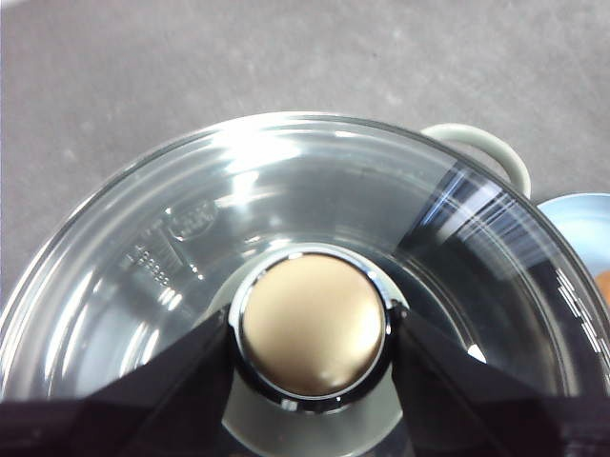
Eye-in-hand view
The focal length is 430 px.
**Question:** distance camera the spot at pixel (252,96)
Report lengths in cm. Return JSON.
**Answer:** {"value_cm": 40.8}

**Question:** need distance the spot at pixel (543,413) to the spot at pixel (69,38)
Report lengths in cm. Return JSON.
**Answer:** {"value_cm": 52.2}

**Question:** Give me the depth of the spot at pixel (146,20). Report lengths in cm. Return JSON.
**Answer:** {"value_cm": 45.4}

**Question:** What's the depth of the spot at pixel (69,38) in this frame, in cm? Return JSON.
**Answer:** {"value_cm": 44.3}

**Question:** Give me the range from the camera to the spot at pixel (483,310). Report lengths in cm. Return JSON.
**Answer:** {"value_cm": 20.7}

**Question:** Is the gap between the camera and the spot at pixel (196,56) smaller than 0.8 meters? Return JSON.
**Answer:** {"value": true}

